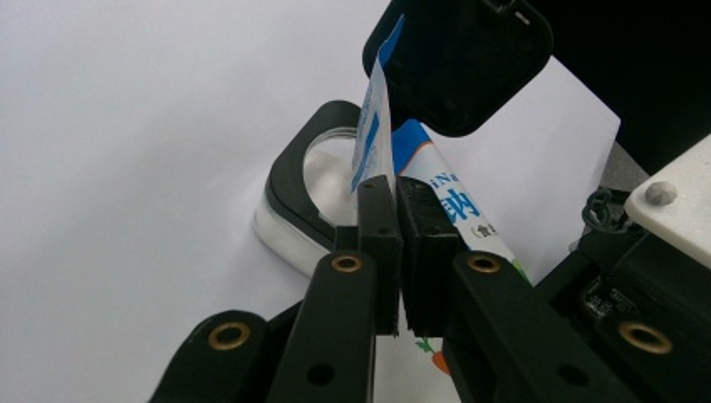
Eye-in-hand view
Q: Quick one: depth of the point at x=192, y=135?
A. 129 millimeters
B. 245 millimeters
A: B
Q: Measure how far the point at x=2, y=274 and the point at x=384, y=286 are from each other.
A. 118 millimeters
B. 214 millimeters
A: B
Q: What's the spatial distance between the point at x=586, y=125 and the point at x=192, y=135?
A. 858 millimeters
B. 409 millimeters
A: B
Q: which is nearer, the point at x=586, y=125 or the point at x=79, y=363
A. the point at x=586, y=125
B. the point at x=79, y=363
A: B
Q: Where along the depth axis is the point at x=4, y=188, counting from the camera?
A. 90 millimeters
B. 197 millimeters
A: B
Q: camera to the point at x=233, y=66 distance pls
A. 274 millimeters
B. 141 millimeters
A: A
